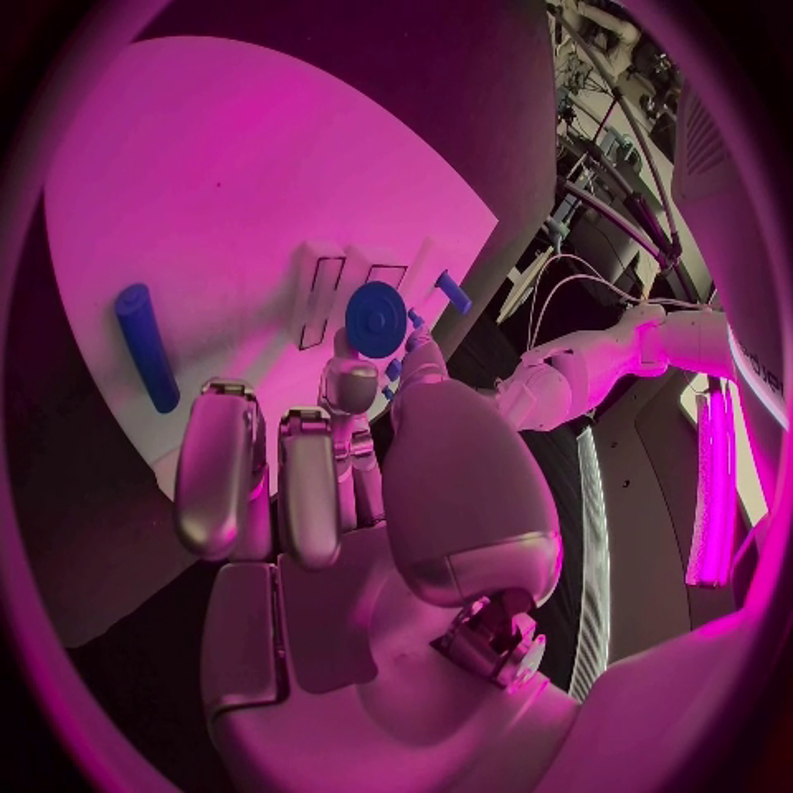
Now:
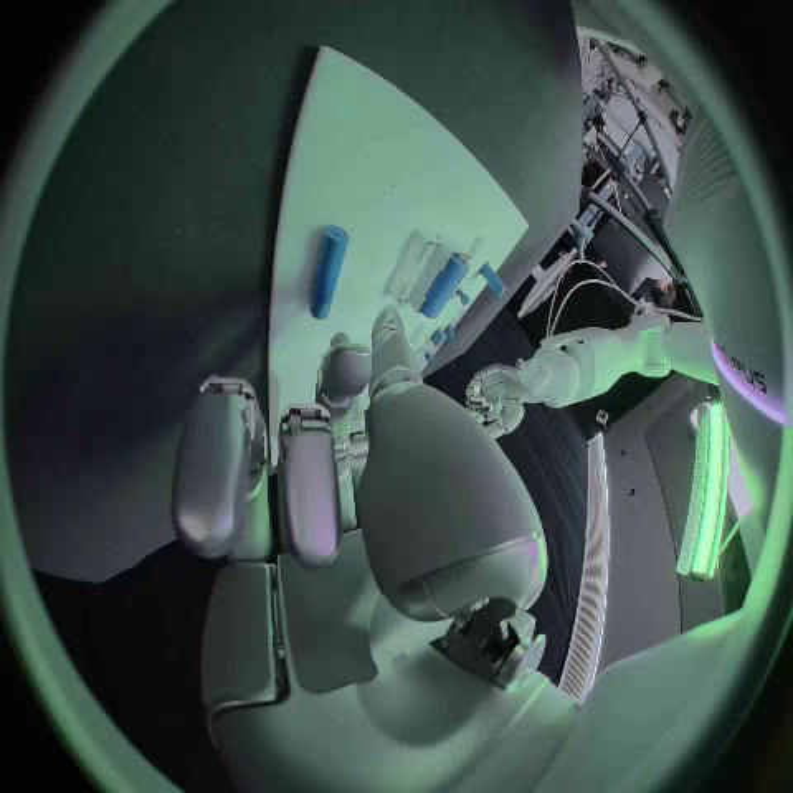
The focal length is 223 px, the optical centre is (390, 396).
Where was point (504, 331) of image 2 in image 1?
[484, 339]
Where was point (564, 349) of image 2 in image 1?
[549, 362]
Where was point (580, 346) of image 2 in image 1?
[568, 356]
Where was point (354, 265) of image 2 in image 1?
[208, 319]
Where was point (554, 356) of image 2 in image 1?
[538, 373]
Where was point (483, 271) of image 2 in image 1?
[440, 283]
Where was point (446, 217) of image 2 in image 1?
[358, 213]
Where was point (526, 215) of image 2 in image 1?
[494, 209]
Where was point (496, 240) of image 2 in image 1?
[454, 241]
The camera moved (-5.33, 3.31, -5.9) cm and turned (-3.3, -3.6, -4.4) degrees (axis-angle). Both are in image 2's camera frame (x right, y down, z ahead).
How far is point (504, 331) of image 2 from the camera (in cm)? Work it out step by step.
In image 1: (484, 339)
Lens distortion: too large to triangulate
Depth by eye ≈ 216.3 cm
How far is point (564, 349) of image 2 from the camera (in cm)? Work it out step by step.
In image 1: (549, 362)
Lens distortion: too large to triangulate
Depth by eye ≈ 35.2 cm
